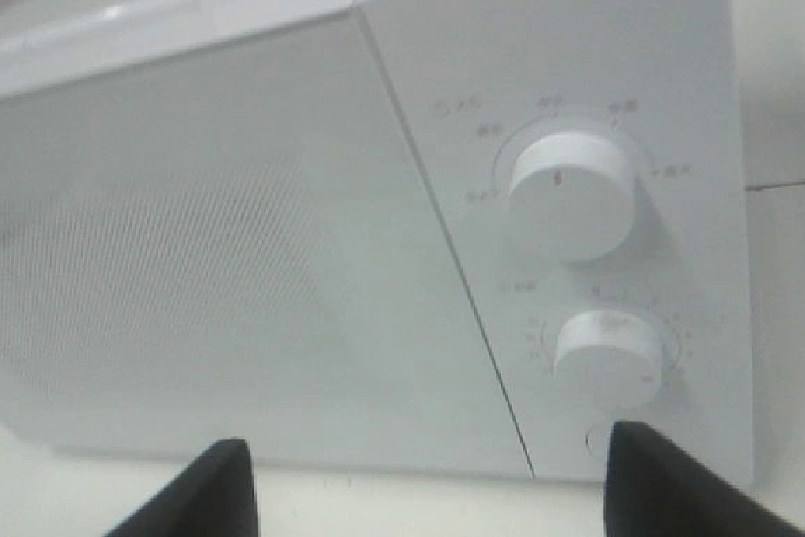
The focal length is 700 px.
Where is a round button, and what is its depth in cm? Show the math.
Pixel: (571, 198)
Edges: (572, 132), (572, 261)
Size in the image = 261 - 132 = 129 px
Actual size ≈ 3.7 cm
Distance = focal length * actual size / size in the image = 700 * 3.7 / 129 = 20.1 cm
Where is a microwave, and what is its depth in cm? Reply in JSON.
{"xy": [383, 229], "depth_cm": 23.3}
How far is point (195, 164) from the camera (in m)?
0.236
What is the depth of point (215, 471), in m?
0.099
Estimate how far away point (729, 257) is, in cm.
20.9
